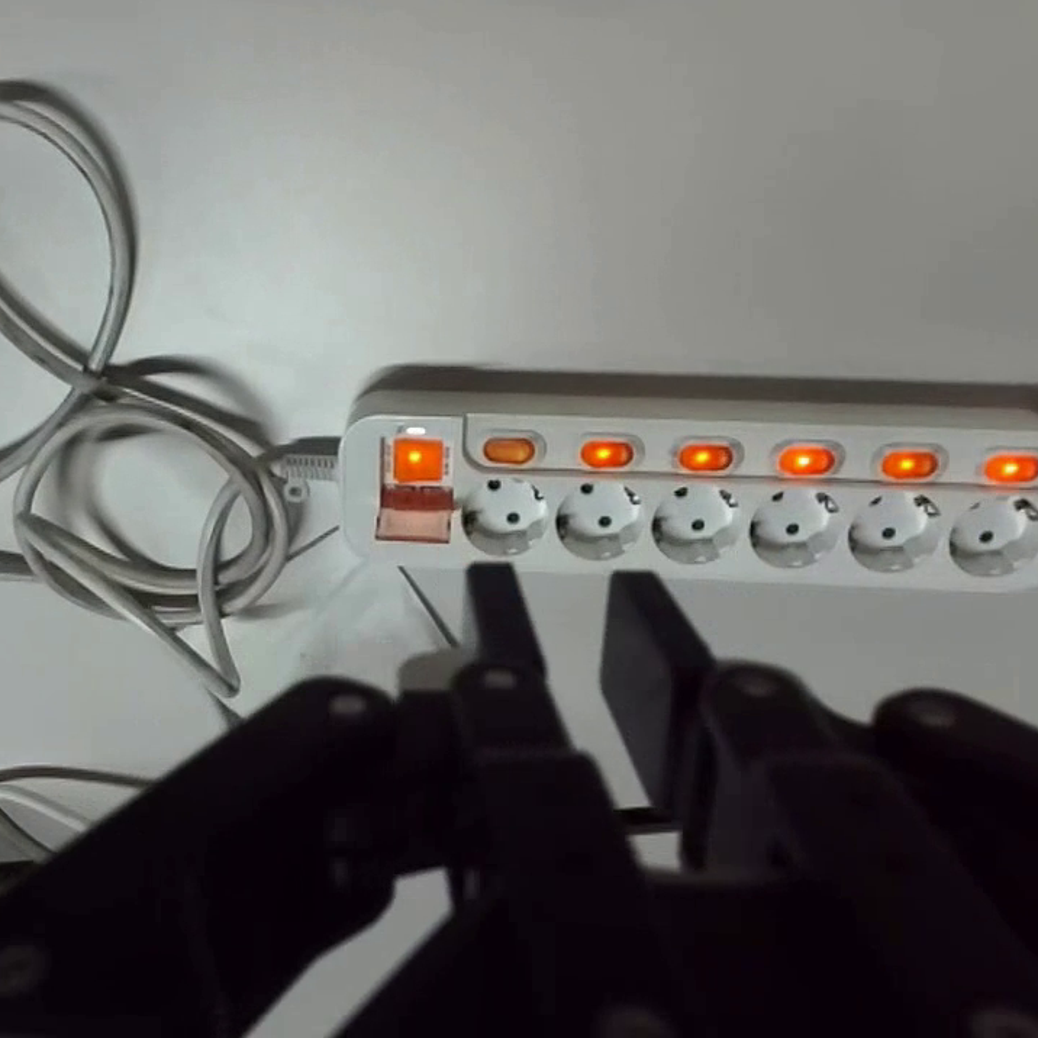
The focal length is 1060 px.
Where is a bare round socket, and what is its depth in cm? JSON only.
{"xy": [695, 518], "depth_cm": 48.1}
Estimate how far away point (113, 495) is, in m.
0.53
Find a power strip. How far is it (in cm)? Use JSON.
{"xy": [887, 496], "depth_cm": 46.4}
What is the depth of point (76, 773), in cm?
61.0
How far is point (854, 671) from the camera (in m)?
0.54
